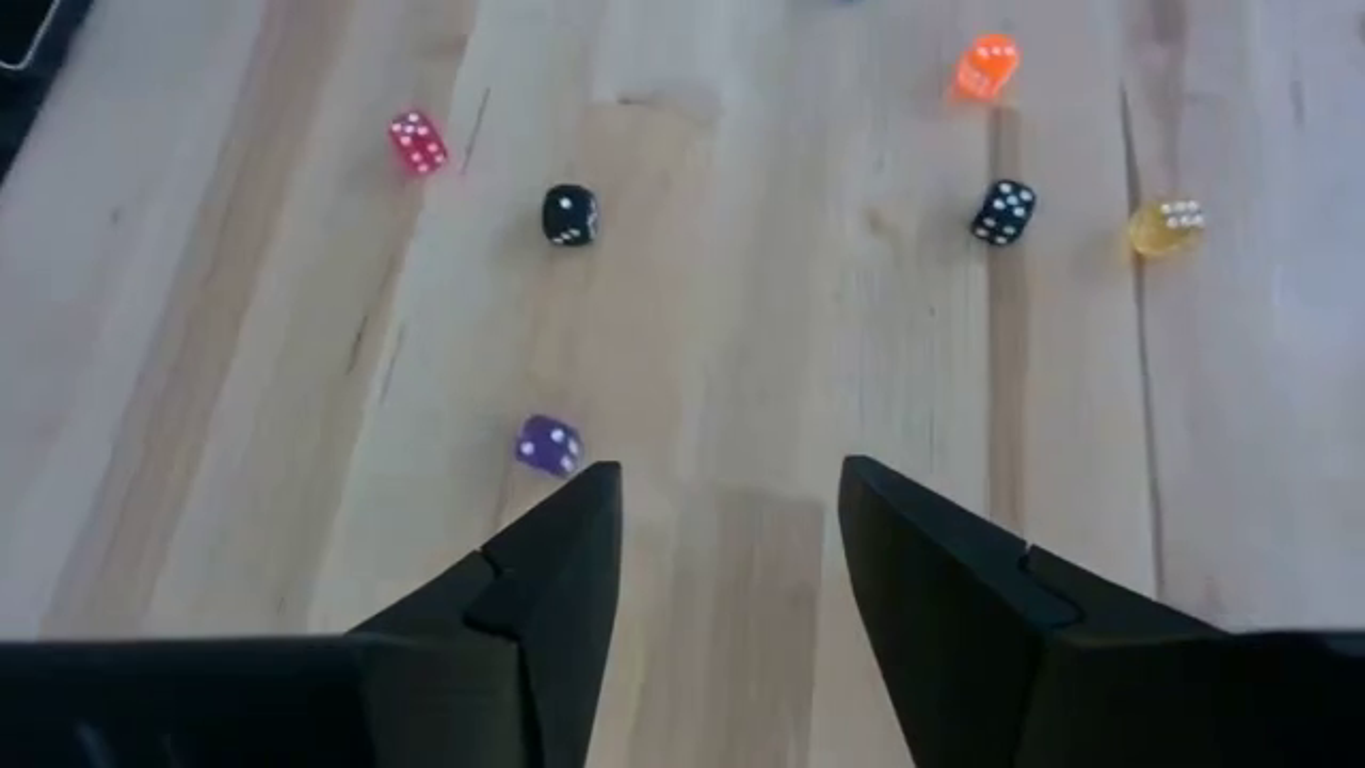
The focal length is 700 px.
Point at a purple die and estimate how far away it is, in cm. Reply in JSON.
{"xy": [549, 446], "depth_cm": 18.5}
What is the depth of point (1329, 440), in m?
0.191
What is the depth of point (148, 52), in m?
0.243
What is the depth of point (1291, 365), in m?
0.198
